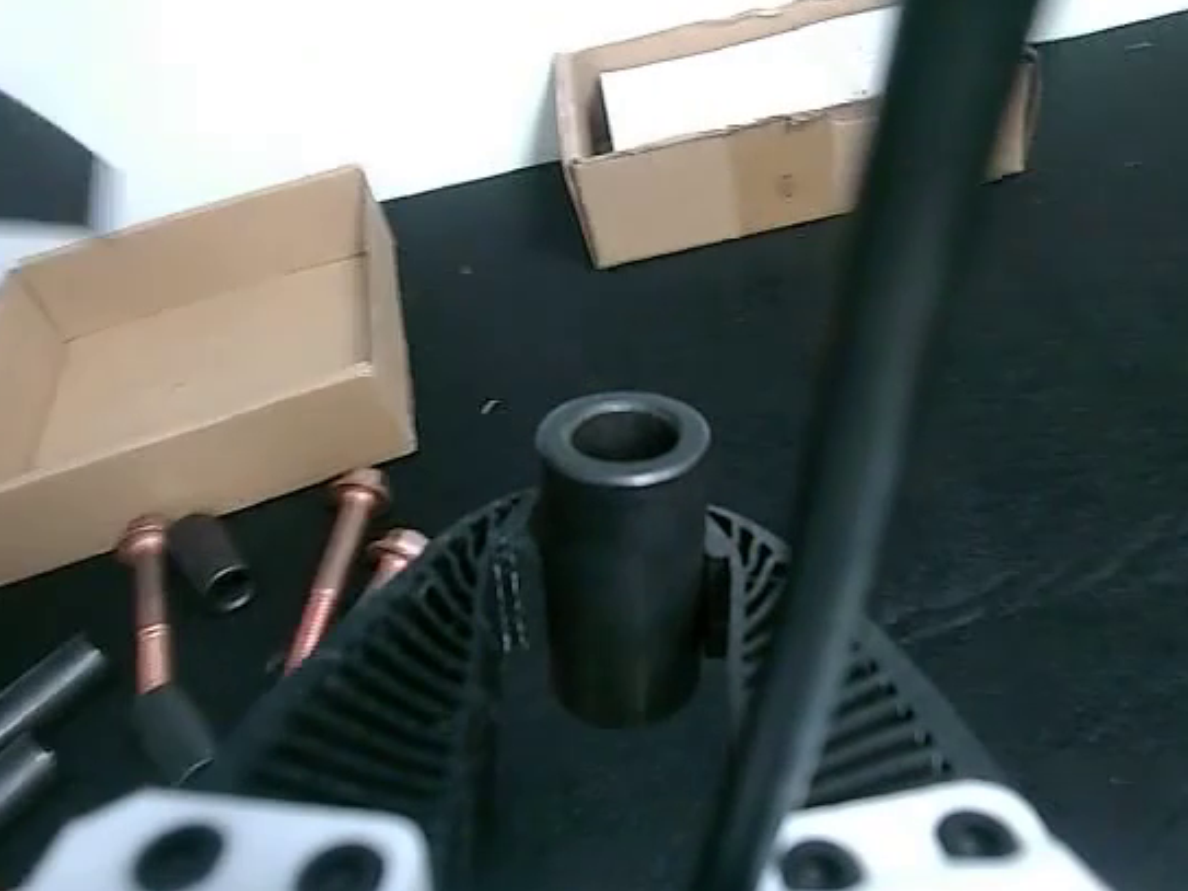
**how long the sleeve is? I need it in meters. Number only.**
0.042

**Tell me if the sleeve would slide into a 0.03 m opening without touching the sides.**
yes

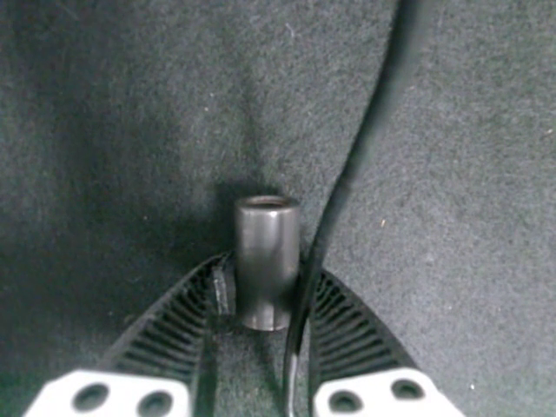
**how long the dark sleeve is? I need it in meters. Number only.**
0.038

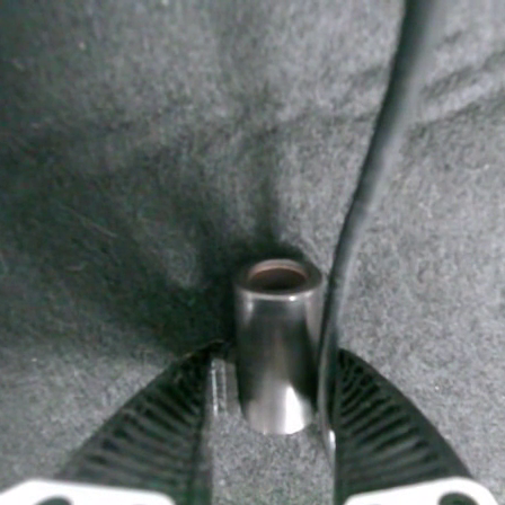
**how long the dark metal sleeve is? I need it in meters. Number only.**
0.044

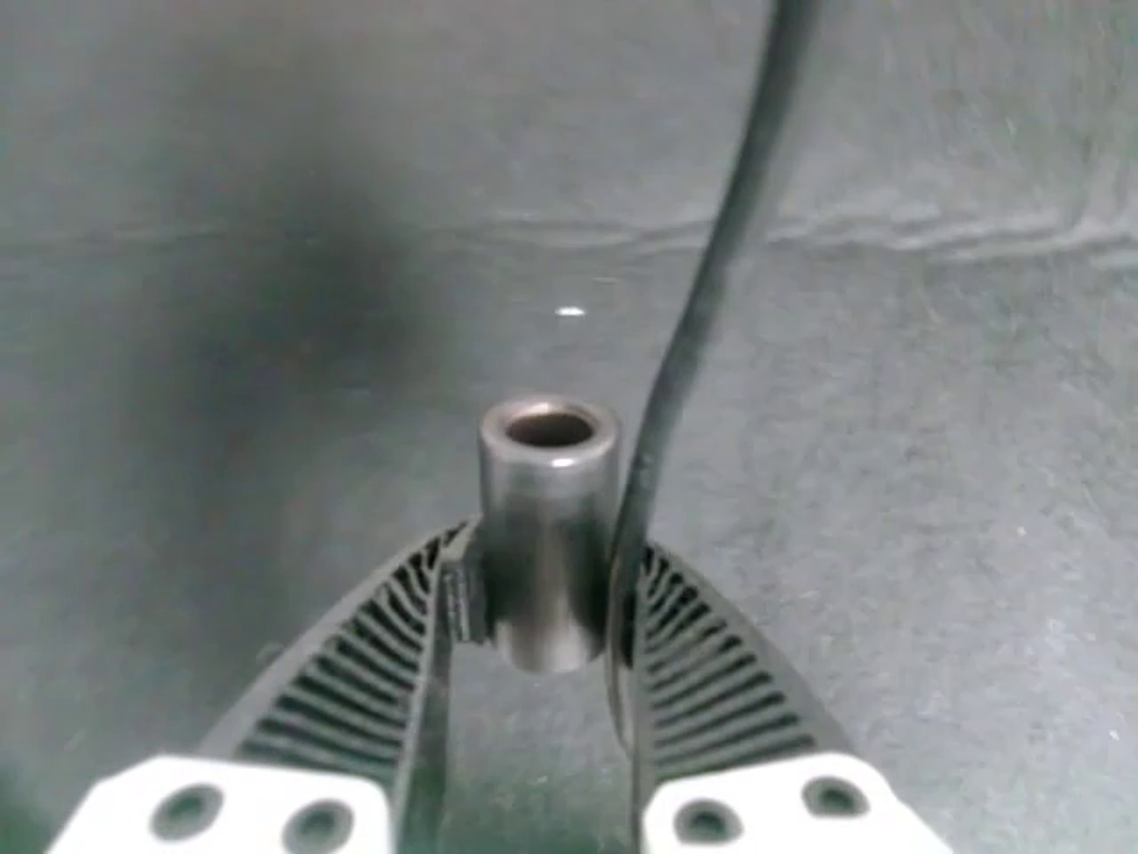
**how long the black sleeve is? I need it in meters. Number only.**
0.042

